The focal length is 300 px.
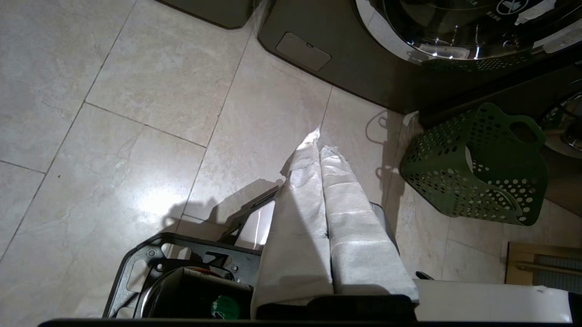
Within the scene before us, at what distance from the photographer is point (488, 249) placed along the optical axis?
1312 mm

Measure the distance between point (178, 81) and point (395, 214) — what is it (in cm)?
90.4

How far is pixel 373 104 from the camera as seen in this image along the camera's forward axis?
1.169 metres

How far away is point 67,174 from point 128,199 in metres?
0.159

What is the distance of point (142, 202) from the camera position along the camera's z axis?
825mm

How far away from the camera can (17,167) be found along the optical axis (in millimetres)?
731

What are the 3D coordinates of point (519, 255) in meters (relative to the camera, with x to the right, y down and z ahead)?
(1.019, 0.394, 1.299)

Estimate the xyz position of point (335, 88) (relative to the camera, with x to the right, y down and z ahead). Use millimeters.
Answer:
(172, -296, 1112)

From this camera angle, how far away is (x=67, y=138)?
77.8cm

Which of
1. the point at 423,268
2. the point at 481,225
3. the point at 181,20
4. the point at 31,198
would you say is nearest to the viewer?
the point at 31,198

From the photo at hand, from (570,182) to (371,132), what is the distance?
97.5 centimetres

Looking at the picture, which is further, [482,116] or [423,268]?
[423,268]

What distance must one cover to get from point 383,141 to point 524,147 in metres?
0.477

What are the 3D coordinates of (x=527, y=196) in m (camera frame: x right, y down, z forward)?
(0.845, 0.105, 1.041)

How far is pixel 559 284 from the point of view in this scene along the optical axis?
1.129 meters

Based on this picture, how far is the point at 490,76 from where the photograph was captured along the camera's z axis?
2.953 feet

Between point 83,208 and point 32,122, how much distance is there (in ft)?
0.828

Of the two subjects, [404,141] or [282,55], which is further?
[404,141]

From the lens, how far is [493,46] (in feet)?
2.499

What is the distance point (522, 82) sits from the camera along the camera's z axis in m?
0.864

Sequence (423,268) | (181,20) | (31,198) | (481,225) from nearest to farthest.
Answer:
(31,198) → (181,20) → (423,268) → (481,225)

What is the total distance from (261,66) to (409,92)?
53.0 centimetres

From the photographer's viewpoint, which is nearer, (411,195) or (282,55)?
(282,55)
